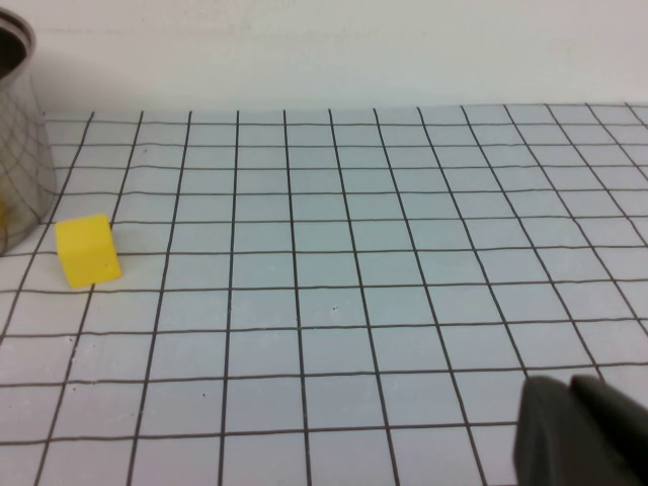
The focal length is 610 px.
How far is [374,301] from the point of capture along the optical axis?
45.4cm

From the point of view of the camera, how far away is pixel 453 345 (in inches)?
16.89

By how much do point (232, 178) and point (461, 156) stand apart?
231 millimetres

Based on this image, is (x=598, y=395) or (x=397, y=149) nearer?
(x=598, y=395)

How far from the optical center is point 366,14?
61.1cm

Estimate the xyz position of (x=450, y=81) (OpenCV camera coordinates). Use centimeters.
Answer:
(14.0, -19.1, 67.5)

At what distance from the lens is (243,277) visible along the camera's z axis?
46.0cm

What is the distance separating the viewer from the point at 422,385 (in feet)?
1.315

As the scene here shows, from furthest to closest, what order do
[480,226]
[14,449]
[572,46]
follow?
[572,46] > [480,226] > [14,449]

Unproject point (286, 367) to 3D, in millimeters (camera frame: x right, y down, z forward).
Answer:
(-24, 73, 402)

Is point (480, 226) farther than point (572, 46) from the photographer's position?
No

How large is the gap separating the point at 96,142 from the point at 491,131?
400 mm

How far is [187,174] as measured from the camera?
0.549 m

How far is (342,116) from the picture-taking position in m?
0.652

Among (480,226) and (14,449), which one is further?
(480,226)

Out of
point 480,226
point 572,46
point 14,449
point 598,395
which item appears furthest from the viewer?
point 572,46

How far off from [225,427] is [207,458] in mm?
21

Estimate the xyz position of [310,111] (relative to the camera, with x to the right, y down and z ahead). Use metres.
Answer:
(-0.013, -0.154, 0.655)

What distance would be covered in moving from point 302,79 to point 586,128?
318 millimetres

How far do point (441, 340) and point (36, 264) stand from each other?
0.296 m

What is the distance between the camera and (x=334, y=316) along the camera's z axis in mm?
439

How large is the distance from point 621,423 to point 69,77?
0.618m

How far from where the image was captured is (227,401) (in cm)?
37.9
